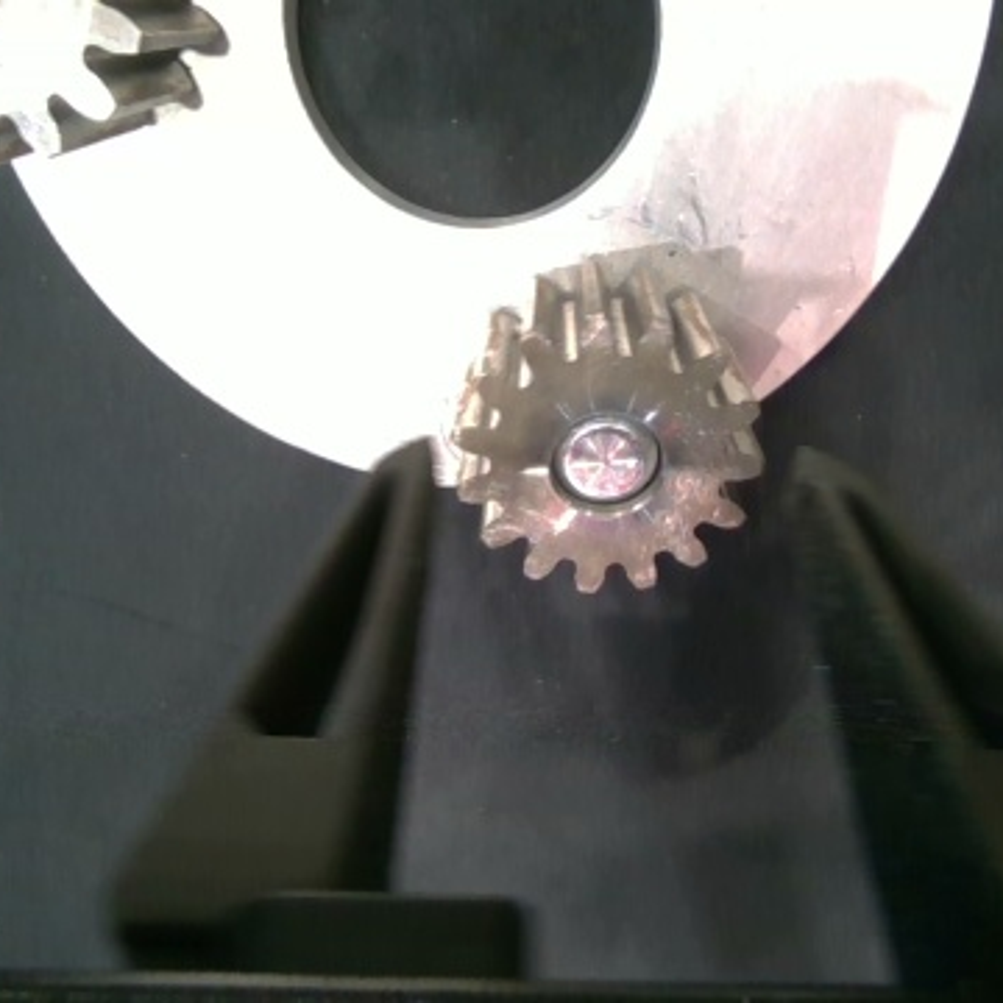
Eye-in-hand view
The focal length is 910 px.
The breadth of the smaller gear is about 3.7 centimeters.
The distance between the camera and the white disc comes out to 14.1 centimeters.
